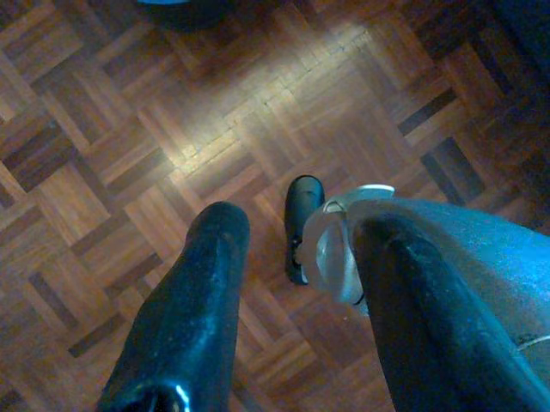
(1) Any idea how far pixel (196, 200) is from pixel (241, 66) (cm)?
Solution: Around 26.5cm
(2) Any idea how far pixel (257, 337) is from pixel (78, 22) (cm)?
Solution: Around 68.1cm
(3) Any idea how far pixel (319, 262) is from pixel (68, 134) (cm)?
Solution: Around 58.2cm
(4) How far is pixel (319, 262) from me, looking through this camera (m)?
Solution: Around 0.301m
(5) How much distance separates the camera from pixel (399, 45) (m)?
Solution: Around 0.639m
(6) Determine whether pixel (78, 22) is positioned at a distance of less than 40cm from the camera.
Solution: No
